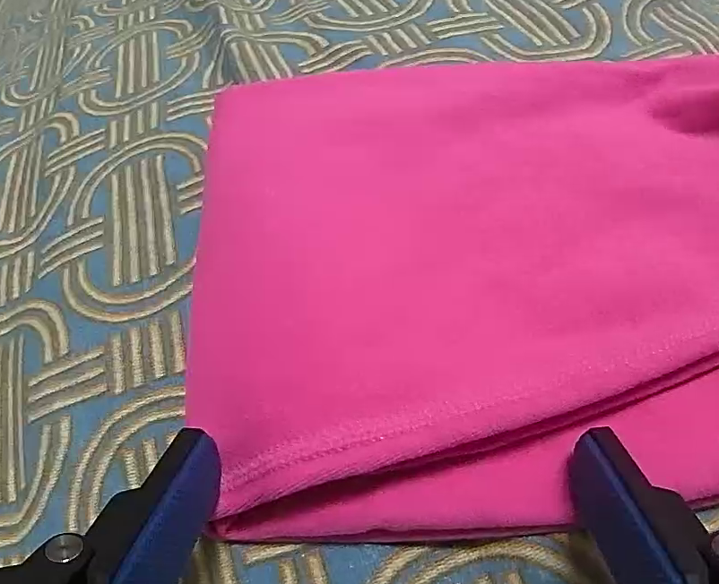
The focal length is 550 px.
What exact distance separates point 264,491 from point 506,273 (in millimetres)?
78

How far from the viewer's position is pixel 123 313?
167mm

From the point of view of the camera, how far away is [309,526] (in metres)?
0.117

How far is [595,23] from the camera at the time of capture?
0.221m

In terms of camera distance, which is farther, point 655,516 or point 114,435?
point 114,435

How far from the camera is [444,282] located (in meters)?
0.135

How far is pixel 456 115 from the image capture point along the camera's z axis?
0.165m

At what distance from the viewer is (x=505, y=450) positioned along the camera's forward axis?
0.387ft

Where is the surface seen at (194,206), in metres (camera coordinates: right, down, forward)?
(-0.059, -0.030, 0.189)

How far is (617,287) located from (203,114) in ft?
0.584

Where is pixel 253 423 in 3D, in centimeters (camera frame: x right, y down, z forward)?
(-2.4, 3.0, 12.2)

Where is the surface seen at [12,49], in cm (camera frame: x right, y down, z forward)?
(-25.2, -17.1, 31.1)

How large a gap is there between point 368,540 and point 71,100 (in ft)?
0.835

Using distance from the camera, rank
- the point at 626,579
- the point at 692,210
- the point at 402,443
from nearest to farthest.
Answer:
the point at 626,579
the point at 402,443
the point at 692,210

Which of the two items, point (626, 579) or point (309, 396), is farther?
point (309, 396)

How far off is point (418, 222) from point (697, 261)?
78 millimetres

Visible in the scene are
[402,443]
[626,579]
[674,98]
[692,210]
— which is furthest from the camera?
[674,98]

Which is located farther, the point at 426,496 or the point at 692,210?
the point at 692,210

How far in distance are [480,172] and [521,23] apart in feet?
0.409

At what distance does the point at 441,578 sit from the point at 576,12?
0.247 m

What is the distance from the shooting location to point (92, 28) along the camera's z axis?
11.56 inches

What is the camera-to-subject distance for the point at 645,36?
0.211 m

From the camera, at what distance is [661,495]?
0.083m
